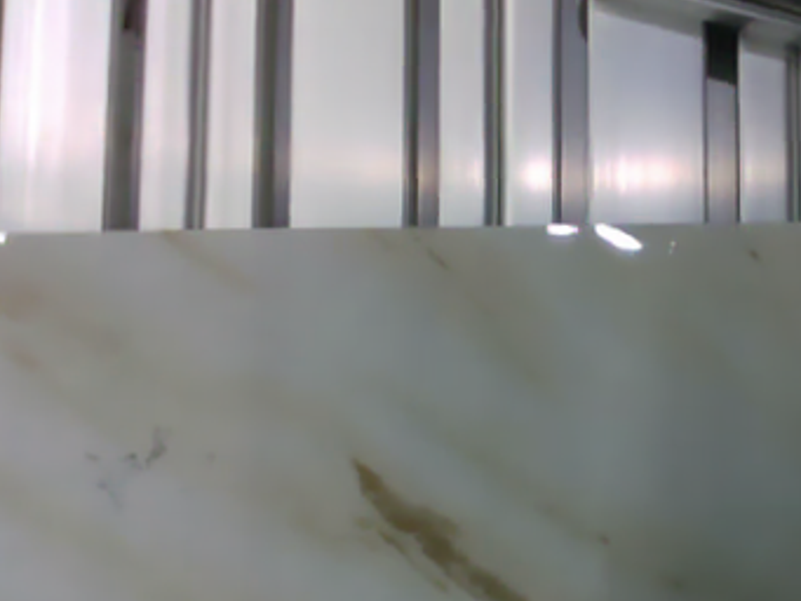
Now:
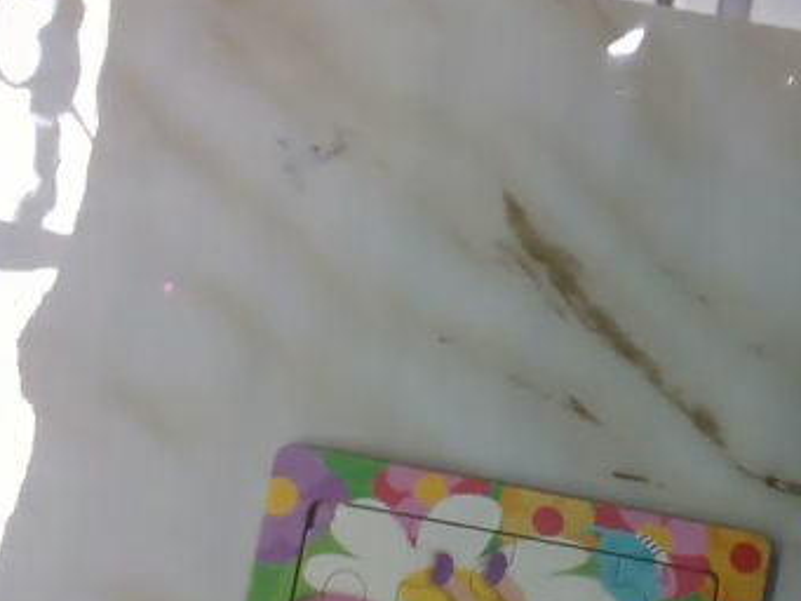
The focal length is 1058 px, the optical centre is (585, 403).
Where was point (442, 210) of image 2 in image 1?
[288, 495]
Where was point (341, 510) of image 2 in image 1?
out of view
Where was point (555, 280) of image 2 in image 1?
[429, 549]
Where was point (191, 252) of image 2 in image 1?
[11, 600]
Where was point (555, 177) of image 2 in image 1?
[408, 433]
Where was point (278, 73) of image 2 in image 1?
[80, 381]
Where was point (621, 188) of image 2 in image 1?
[484, 432]
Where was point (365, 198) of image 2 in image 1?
[198, 499]
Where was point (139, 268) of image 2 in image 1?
out of view
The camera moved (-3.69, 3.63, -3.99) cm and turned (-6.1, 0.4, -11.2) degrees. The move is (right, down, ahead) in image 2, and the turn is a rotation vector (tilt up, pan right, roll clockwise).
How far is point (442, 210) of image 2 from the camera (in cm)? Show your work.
Same point in image 1: (288, 495)
Lens distortion: small
Corrected for the turn = (288, 495) rotated by (6.1, -0.4, 11.2) degrees = (279, 323)
Shift in x = 279 - 442 = -163 px
Pixels from centre = 279 - 585 = -306 px
Depth = (focal length * move right - pixels from centre * move ahead) / shift = (1058 * (-3.69) - (-306) * (-3.99)) / (-163) = (-3904.02 - 1220.94) / (-163) = -5124.96 / (-163) = 31.4 cm
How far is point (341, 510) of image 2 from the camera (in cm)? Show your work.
Same point in image 1: out of view, so can't triangulate
Depth ≈ 31.1 cm
